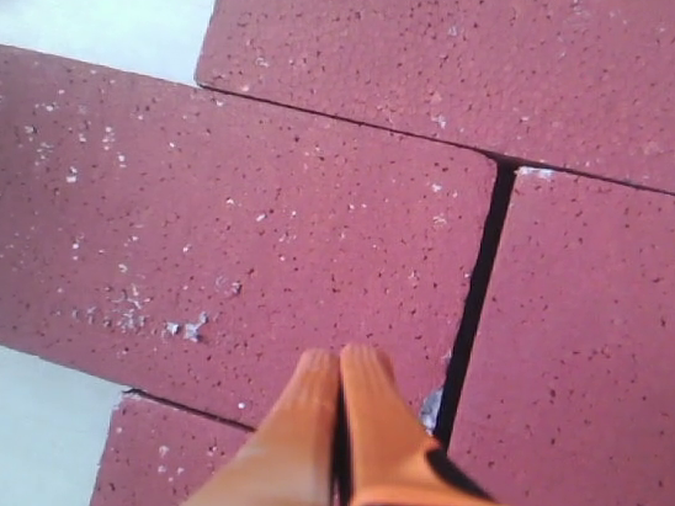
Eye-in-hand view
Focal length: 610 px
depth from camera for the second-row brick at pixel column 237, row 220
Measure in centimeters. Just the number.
23.2
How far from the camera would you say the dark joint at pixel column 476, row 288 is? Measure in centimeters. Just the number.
21.7
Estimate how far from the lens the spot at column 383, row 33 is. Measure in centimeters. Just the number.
22.3
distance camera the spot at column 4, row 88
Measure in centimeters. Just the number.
25.0
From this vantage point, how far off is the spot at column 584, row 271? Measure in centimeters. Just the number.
20.8
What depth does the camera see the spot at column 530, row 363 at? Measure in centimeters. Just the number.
21.2
